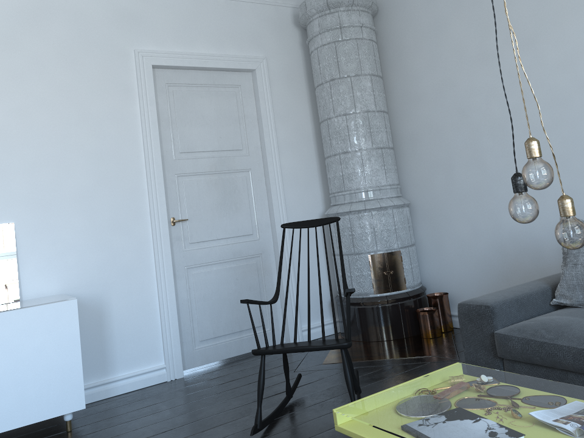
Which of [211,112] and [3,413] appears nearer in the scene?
[3,413]

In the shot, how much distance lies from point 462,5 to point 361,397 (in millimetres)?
2877

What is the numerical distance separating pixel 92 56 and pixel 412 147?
2.68m

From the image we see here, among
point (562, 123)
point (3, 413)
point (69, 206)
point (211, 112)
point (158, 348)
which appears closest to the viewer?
point (3, 413)

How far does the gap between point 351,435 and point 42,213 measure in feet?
8.98

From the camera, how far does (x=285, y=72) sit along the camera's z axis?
4.74 m

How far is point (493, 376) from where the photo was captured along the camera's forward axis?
34.6 ft

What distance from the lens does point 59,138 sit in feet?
12.2

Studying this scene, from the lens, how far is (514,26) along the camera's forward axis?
11.8ft

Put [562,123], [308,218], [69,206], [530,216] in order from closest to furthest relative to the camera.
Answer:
[530,216] → [562,123] → [69,206] → [308,218]

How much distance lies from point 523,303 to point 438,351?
3.59 feet

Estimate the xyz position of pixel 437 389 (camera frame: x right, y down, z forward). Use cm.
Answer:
(257, 300, 999)

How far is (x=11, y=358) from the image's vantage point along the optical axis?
9.87ft

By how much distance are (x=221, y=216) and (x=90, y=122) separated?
4.09ft

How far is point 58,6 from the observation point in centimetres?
374

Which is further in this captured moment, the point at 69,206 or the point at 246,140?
the point at 246,140

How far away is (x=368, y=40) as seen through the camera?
4.45m

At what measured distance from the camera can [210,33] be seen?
4.37 meters

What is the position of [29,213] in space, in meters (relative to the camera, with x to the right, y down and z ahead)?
(-1.75, -0.04, 3.59)

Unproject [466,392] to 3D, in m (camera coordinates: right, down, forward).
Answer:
(3.10, 3.05, 9.98)

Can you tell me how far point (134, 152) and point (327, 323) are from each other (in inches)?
85.7

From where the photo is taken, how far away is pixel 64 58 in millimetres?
3746

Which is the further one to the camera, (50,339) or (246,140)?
(246,140)
